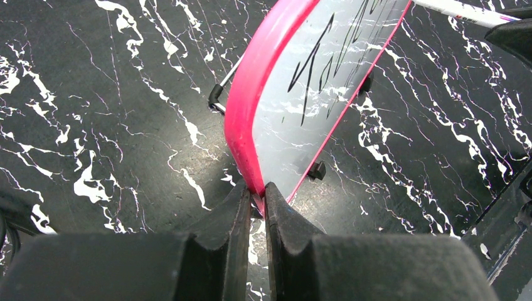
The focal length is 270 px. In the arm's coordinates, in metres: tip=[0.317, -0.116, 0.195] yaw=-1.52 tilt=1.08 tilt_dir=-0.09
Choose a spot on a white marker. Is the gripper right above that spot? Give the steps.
White marker: at (494, 20)
Where the gripper would land: (219, 195)
Error right in the image: about 0.176 m
Error up in the image: about 0.123 m
Image right, in the arm's axes = (cos(yaw), sin(yaw)) = (cos(-1.52), sin(-1.52)) = (0.051, -0.999)
Image up, in the arm's axes = (-sin(yaw), cos(yaw)) = (0.999, 0.051)
Move = error right * image right + error up * image up = 0.176 * (0.051, -0.999) + 0.123 * (0.999, 0.051) = (0.132, -0.170) m
Goal = tip + move = (0.317, -0.116) + (0.132, -0.170) = (0.449, -0.286) m
Distance to move = sqrt(0.132^2 + (-0.170)^2) = 0.215 m
Lined up (within 0.02 m)? 0.215 >= 0.02, so no
